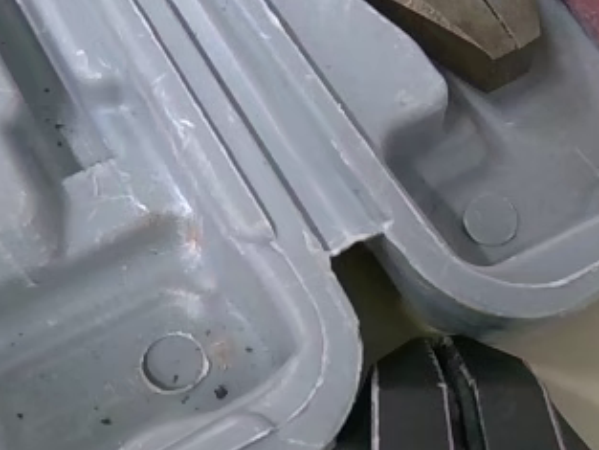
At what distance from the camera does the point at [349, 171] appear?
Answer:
roughly 8.9 centimetres
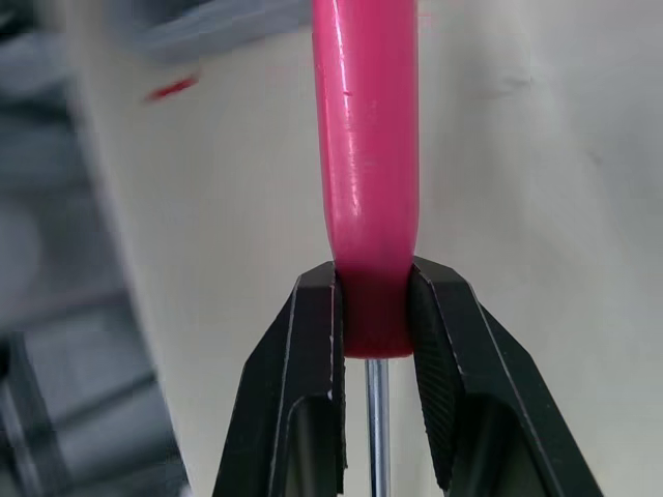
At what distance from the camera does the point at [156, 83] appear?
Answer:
roughly 15.5 centimetres
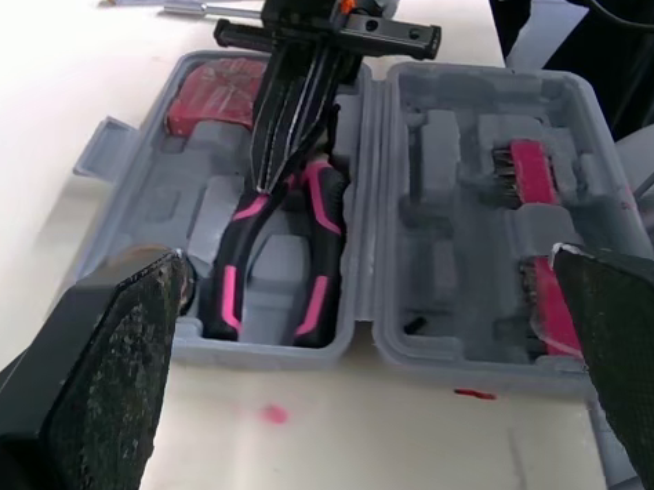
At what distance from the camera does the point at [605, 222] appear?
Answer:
roughly 24.7 centimetres
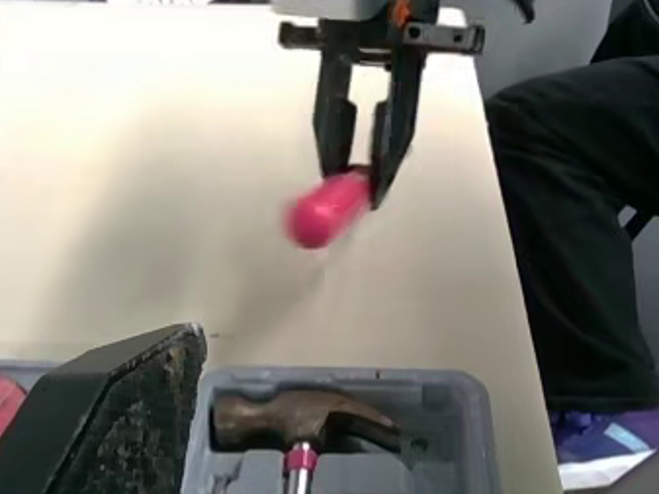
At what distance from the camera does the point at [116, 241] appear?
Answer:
roughly 42.7 centimetres
